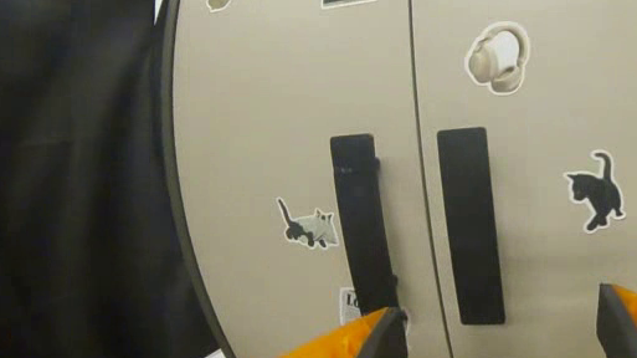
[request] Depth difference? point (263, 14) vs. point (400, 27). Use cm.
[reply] 6.5
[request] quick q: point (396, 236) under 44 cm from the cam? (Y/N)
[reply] Y
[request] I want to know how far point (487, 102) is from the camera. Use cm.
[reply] 23.9
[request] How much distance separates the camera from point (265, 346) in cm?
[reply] 39.8
